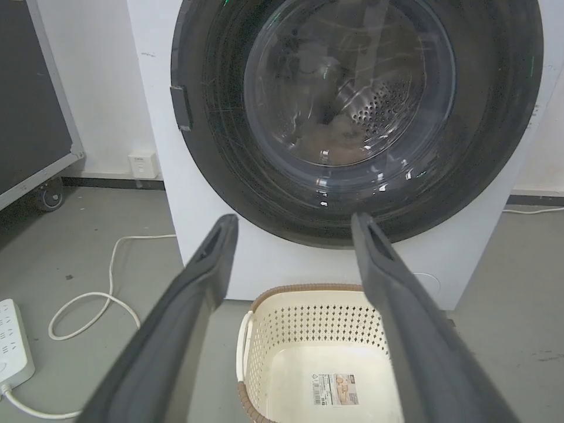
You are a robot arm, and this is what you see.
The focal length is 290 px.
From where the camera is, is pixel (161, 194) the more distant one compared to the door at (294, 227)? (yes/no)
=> yes
